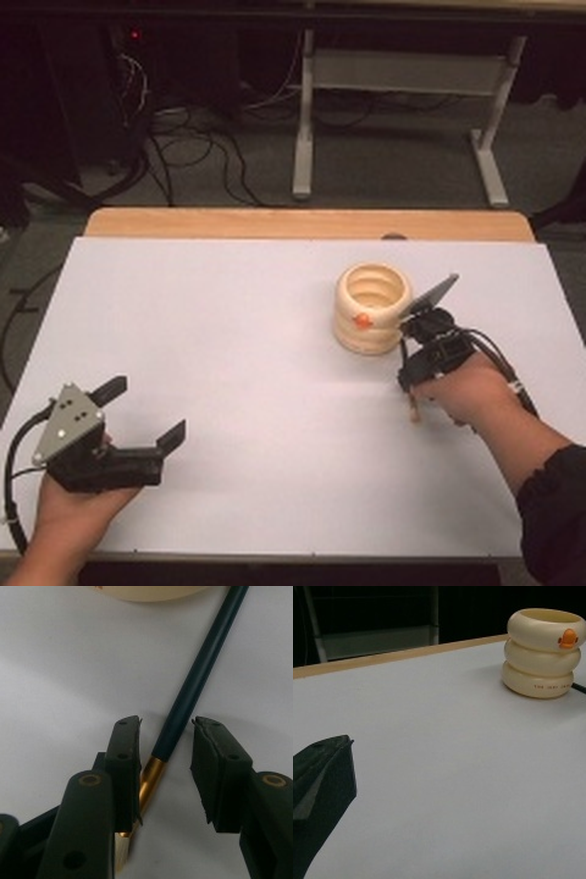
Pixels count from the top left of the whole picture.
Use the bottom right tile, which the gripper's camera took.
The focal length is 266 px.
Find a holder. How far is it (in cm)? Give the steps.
Location: (545, 653)
Edge pixels: (505, 649), (579, 658)
Size in pixels = √((579 − 505)² + (658 − 649)²) = 75 px
Physical size ≈ 9.5 cm
Depth = focal length × physical size / size in pixels = 266 × 9.5 / 75 = 33.7 cm
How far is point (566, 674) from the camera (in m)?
0.351
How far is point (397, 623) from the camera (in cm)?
170.6
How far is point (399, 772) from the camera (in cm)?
23.6
